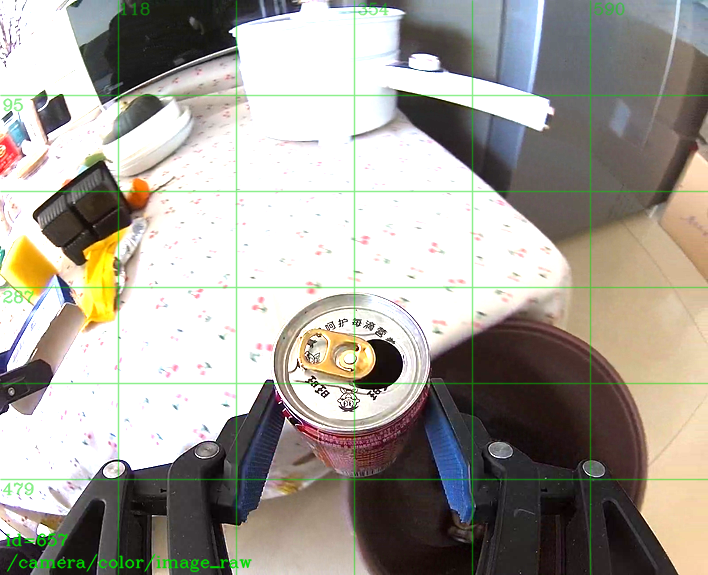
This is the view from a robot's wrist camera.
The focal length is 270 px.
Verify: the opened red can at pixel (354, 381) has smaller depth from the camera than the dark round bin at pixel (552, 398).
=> yes
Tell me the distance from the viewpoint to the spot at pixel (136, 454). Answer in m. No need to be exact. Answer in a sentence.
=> The distance between the lens and the spot at pixel (136, 454) is 0.19 meters.
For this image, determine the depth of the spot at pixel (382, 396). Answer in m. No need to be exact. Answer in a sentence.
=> The estimated depth of the spot at pixel (382, 396) from the camera is 0.09 meters.
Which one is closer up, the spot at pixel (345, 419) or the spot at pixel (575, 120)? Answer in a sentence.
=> For the spot at pixel (345, 419) versus the spot at pixel (575, 120), closer to the camera is the spot at pixel (345, 419).
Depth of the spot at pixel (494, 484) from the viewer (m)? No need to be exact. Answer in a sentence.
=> The distance between the camera and the spot at pixel (494, 484) comes out to 0.06 meters.
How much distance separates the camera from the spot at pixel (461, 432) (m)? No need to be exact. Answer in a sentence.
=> The camera sees the spot at pixel (461, 432) at a depth of 0.08 meters.
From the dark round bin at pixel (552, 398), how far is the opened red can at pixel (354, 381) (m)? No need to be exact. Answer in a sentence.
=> Going straight from the dark round bin at pixel (552, 398) to the opened red can at pixel (354, 381) covers 0.30 meters.
